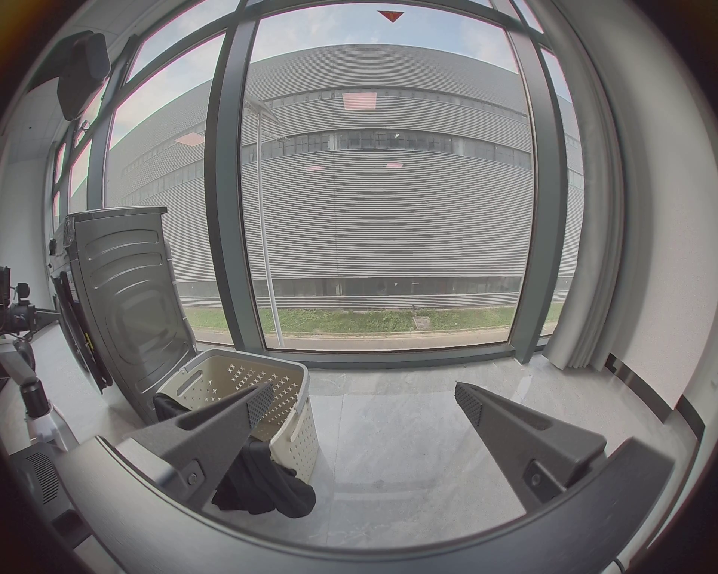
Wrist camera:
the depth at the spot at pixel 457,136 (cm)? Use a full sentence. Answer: The spot at pixel 457,136 is at a depth of 63.8 cm.
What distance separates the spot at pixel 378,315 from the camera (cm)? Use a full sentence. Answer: From the viewpoint of this photo, the spot at pixel 378,315 is 92.0 cm away.
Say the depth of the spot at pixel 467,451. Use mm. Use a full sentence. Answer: From where the picture was taken, the spot at pixel 467,451 is about 475 mm away.
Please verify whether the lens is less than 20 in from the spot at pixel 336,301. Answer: no
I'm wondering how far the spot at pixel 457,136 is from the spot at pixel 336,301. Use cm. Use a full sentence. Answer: distance from the spot at pixel 336,301 to the spot at pixel 457,136 is roughly 91.6 cm
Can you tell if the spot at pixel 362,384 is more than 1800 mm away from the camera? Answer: no
